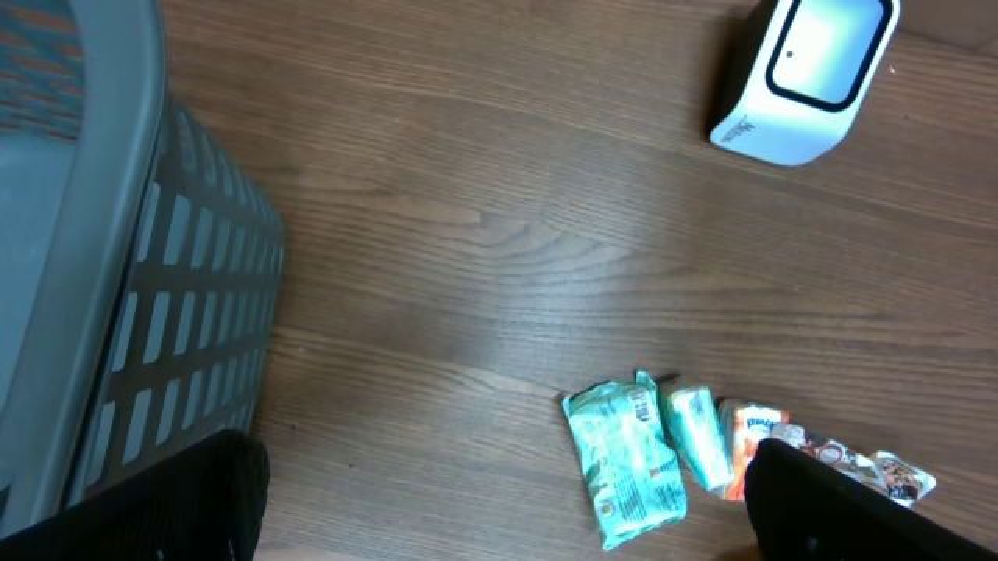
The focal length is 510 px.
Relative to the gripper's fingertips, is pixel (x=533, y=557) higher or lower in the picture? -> Lower.
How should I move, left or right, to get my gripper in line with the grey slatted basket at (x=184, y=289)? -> Left.
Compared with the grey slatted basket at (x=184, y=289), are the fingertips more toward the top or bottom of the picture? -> Bottom.
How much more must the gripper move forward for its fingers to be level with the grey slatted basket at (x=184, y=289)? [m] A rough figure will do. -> 0.11 m.
